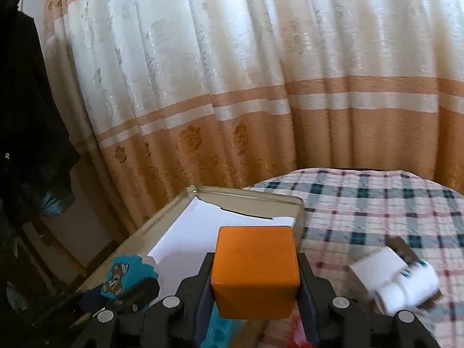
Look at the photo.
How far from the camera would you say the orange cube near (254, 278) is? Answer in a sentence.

The orange cube near (254, 278) appears at a camera distance of 9.4 centimetres.

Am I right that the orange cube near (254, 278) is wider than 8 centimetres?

No.

